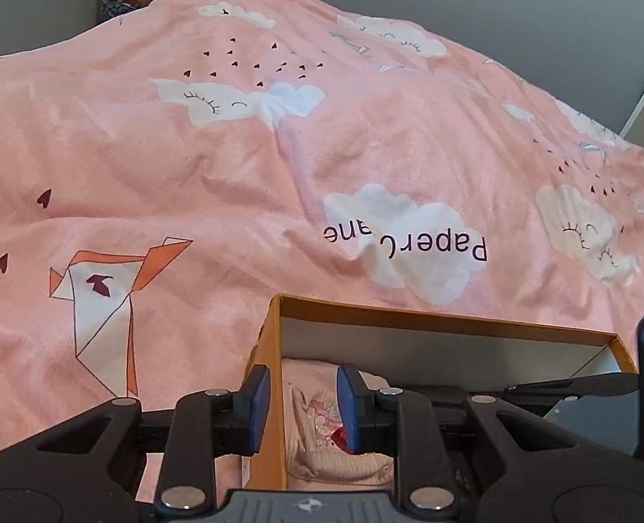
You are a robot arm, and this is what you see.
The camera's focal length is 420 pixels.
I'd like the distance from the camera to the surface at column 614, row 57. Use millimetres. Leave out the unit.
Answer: 1490
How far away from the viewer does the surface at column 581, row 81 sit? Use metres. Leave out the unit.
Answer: 1.629
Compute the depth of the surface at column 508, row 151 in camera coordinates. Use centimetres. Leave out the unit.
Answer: 49.2
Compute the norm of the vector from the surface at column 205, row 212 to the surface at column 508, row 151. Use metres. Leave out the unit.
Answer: 0.379
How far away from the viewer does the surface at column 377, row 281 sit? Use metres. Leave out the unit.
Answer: 0.390
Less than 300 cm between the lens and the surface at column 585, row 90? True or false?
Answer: True
